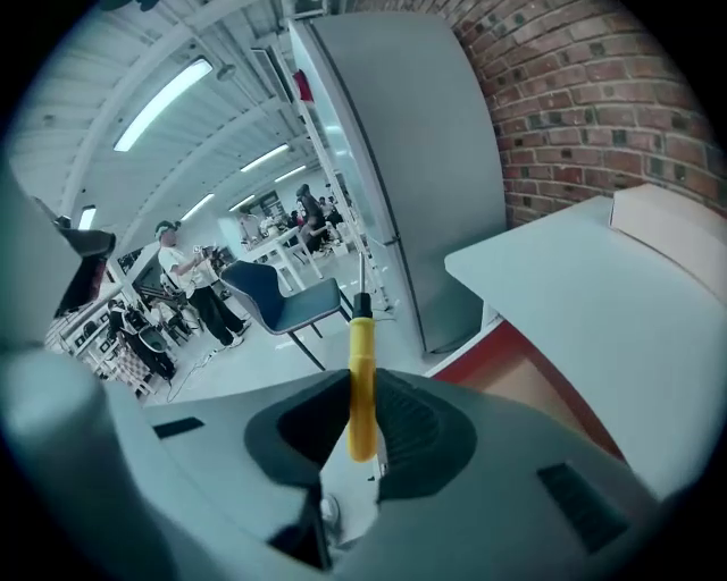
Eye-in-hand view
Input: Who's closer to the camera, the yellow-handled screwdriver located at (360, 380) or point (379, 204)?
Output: the yellow-handled screwdriver located at (360, 380)
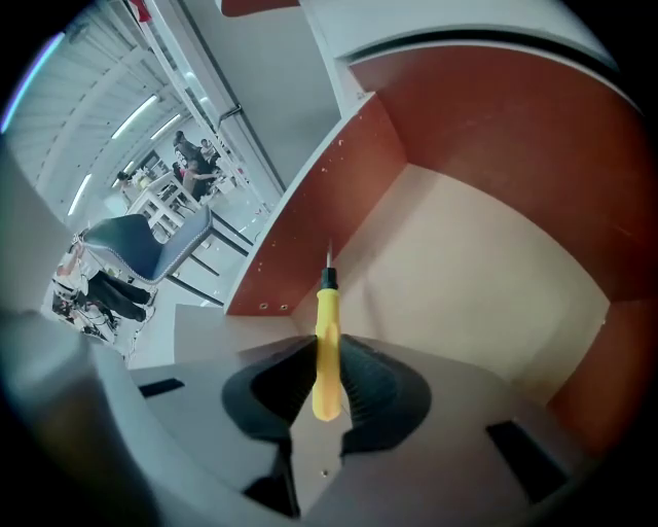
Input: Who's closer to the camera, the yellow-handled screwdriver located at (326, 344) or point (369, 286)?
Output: the yellow-handled screwdriver located at (326, 344)
